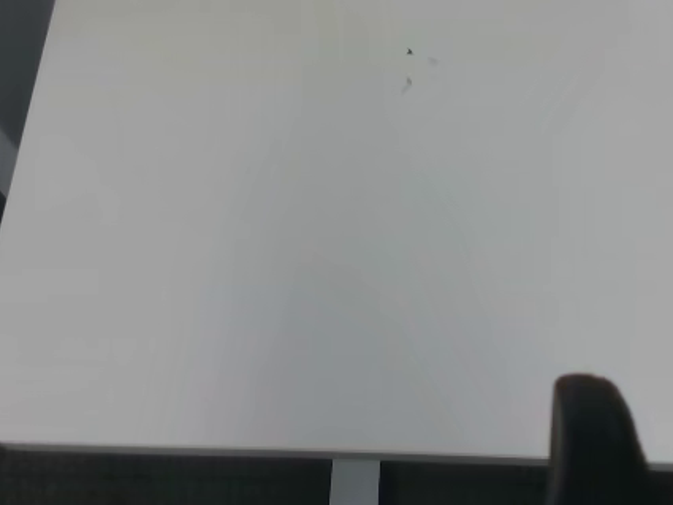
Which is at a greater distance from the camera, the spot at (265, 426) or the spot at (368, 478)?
The spot at (368, 478).
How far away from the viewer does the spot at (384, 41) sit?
Roughly 22.6 in.
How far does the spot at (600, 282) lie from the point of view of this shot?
Roughly 19.6 in.
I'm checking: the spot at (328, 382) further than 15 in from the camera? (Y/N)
Y.
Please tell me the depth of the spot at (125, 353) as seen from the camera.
Roughly 20.3 in.
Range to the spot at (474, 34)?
Roughly 22.4 in.
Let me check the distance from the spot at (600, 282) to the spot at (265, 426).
Roughly 7.4 in.
